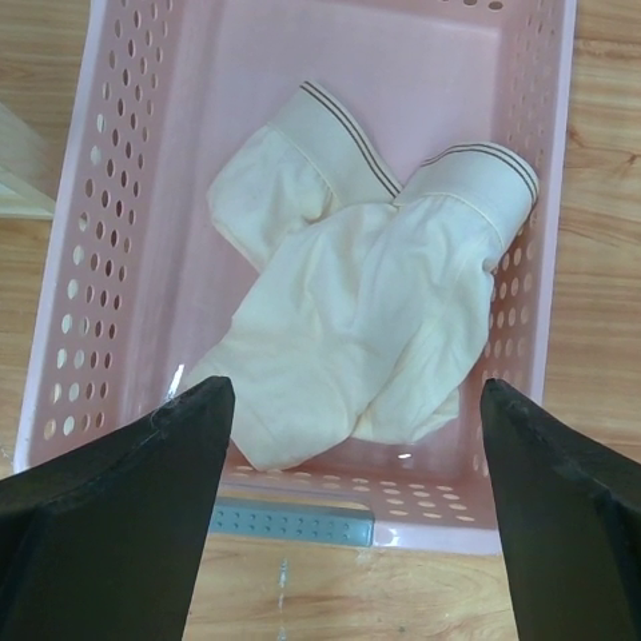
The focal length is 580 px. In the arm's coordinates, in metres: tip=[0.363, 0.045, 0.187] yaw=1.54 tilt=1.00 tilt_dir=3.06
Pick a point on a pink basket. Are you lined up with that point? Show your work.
Pink basket: at (445, 70)
Where the gripper would land if lowered straight down: (343, 391)
Offset right in the image ≈ 0.058 m
Offset up in the image ≈ 0.188 m
Image right, in the arm's axes = (cos(yaw), sin(yaw)) = (cos(1.54), sin(1.54)) = (0.031, 1.000)
Image up, in the arm's axes = (-sin(yaw), cos(yaw)) = (-1.000, 0.031)
Move = offset right × image right + offset up × image up = 0.058 × (0.031, 1.000) + 0.188 × (-1.000, 0.031) = (-0.186, 0.064) m
New position = tip + move = (0.363, 0.045) + (-0.186, 0.064) = (0.177, 0.109) m
Length of the move = √((-0.186)² + 0.064²) = 0.197 m
Lined up (within 0.02 m)? 0.197 ≥ 0.02, so no
